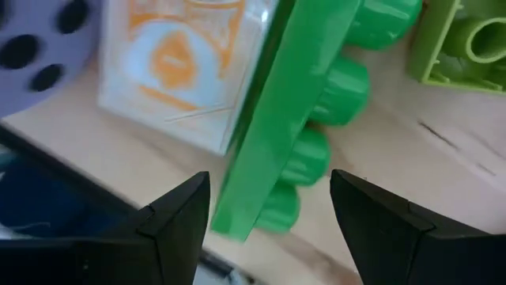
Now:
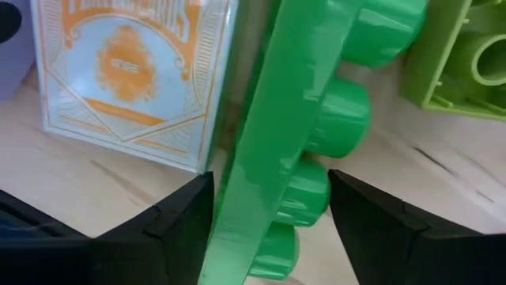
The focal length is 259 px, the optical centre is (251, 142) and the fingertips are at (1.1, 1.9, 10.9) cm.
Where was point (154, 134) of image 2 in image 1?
[190, 118]
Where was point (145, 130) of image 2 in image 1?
[183, 114]
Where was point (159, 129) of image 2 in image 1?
[194, 114]
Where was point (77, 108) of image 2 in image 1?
[131, 92]
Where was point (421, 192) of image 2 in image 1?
[423, 164]
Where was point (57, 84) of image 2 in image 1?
[117, 71]
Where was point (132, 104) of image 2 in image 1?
[175, 92]
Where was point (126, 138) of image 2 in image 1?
[168, 120]
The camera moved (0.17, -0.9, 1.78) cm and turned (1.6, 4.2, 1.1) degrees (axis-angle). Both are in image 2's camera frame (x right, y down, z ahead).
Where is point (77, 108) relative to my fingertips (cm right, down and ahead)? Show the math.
Same point in image 1: (131, 92)
Lens distortion: small
With the camera's turn undone = (131, 92) rotated by (-1.6, -4.2, -1.1) degrees = (107, 100)
Parallax in x = 107 - 77 = 30 px
Pixels from centre = 107 - 251 = -144 px
Depth = (focal length * move right - pixels from centre * move ahead) / parallax = (259 * 0.17 - (-144) * 1.78) / 30 = (44.03 - (-256.32)) / 30 = 300.35 / 30 = 10.0 cm
Right of the camera = (x - centre x) * depth / focal length = (77 - 251) * 10.0 / 259 = -6.7 cm
Down from the camera = (y - centre y) * depth / focal length = (108 - 142) * 10.0 / 259 = -1.3 cm
From the fingertips = (right, down, depth) - fingertips = (-6.7, -1.3, 10.0) - (1.1, 1.9, 10.9) = (-7.8, -3.2, -0.9) cm
Would closing now pinch that exact spot? no
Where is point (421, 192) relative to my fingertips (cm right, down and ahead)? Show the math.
Same point in image 1: (423, 164)
Lens distortion: small
With the camera's turn undone = (423, 164) rotated by (-1.6, -4.2, -1.1) degrees = (398, 167)
Parallax in y = 167 - 192 = -25 px
Pixels from centre = 167 - 142 = 25 px
Depth = (focal length * move down - pixels from centre * move ahead) / parallax = (259 * (-0.9) - 25 * 1.78) / (-25) = (-233.1 - 44.5) / (-25) = -277.6 / (-25) = 11.1 cm
Right of the camera = (x - centre x) * depth / focal length = (421 - 251) * 11.1 / 259 = 7.3 cm
Down from the camera = (y - centre y) * depth / focal length = (192 - 142) * 11.1 / 259 = 2.1 cm
From the fingertips = (right, down, depth) - fingertips = (7.3, 2.1, 11.1) - (1.1, 1.9, 10.9) = (6.2, 0.2, 0.2) cm
Would closing now pinch that exact spot? no
